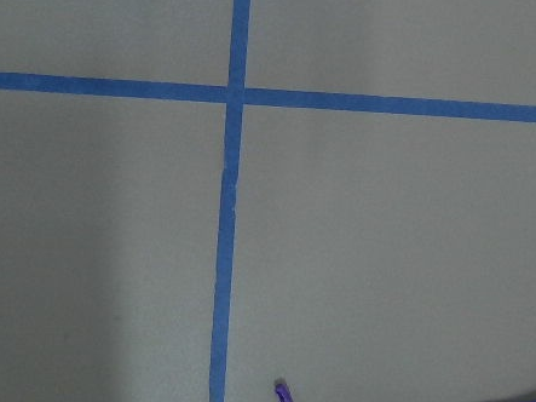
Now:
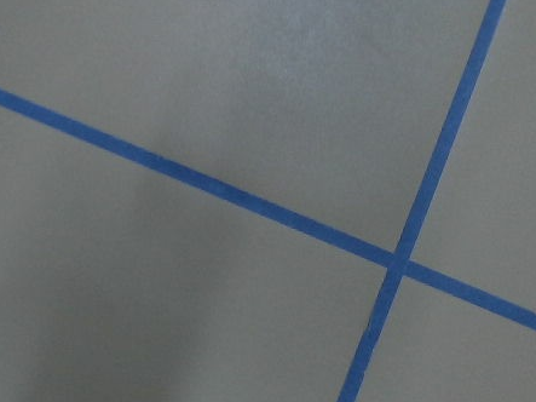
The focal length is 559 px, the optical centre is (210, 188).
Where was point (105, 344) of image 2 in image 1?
out of view
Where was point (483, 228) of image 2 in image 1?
[309, 28]
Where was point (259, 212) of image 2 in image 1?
[82, 92]
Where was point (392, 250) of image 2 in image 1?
[226, 84]
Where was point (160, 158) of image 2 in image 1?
out of view
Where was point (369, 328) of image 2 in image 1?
[227, 166]
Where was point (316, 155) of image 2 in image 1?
[119, 13]
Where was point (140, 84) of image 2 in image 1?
out of view
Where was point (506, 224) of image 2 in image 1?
[331, 16]
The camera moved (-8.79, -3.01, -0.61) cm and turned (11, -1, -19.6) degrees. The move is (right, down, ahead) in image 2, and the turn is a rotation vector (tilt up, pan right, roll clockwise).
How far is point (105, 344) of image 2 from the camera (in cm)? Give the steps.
Same point in image 1: out of view, so can't triangulate
Depth ≈ 33.4 cm
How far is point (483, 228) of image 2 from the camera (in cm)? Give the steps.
Same point in image 1: (309, 28)
Lens distortion: small
Without the rotation = (309, 28) rotated by (-11, 1, 19.6) degrees = (345, 179)
Parallax in x = 345 - 483 = -138 px
Pixels from centre = 345 - 210 = 135 px
Depth = (focal length * move right - pixels from centre * move ahead) / parallax = (559 * (-8.79) - 135 * (-0.61)) / (-138) = (-4913.61 - (-82.35)) / (-138) = -4831.26 / (-138) = 35.0 cm
